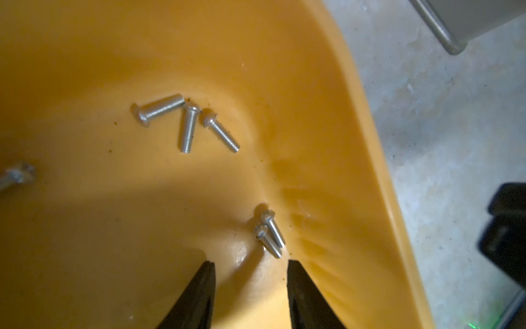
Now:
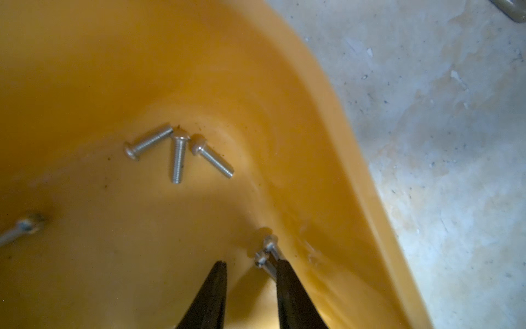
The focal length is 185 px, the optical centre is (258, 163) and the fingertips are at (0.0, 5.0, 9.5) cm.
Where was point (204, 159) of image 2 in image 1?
[212, 133]
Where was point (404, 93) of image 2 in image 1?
[375, 96]
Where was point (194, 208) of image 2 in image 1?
[201, 178]
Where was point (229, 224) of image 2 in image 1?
[233, 197]
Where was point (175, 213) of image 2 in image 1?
[182, 182]
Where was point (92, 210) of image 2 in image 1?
[95, 173]
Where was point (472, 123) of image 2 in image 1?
[420, 127]
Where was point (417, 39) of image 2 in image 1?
[386, 54]
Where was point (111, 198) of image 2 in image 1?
[116, 162]
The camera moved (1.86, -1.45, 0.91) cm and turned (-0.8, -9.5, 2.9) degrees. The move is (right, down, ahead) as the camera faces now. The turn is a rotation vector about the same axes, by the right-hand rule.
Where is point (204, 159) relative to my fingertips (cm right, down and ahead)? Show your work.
In image 1: (212, 133)
Lens distortion: small
Without the rotation = (212, 133) rotated by (0.8, 9.5, -2.9) degrees = (242, 133)
Shift in x = 242 - 204 = 38 px
Pixels from centre = 242 - 258 = -16 px
Depth = (focal length × move right - pixels from centre × move ahead) / shift = (185 × 1.86 - (-16) × 0.91) / 38 = (344.1 - (-14.56)) / 38 = 358.66 / 38 = 9.4 cm
Right of the camera = (x - centre x) × depth / focal length = (204 - 258) × 9.4 / 185 = -2.7 cm
Down from the camera = (y - centre y) × depth / focal length = (159 - 163) × 9.4 / 185 = -0.2 cm
From the fingertips = (right, down, depth) - fingertips = (-2.7, -0.2, 9.4) - (0.0, 5.0, 9.5) = (-2.7, -5.2, -0.1) cm
Between the fingers? no
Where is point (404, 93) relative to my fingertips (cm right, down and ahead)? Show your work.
In image 1: (375, 96)
Lens distortion: small
Without the rotation = (375, 96) rotated by (0.8, 9.5, -2.9) degrees = (420, 76)
Shift in y = 76 - 93 = -17 px
Pixels from centre = 76 - 163 = -87 px
Depth = (focal length × move down - pixels from centre × move ahead) / shift = (185 × (-1.45) - (-87) × 0.91) / (-17) = (-268.25 - (-79.17)) / (-17) = -189.08 / (-17) = 11.1 cm
Right of the camera ≈ 8.8 cm
Down from the camera ≈ -4.0 cm
From the fingertips = (right, down, depth) - fingertips = (8.8, -4.0, 11.1) - (0.0, 5.0, 9.5) = (8.8, -9.0, 1.6) cm
Between the fingers? no
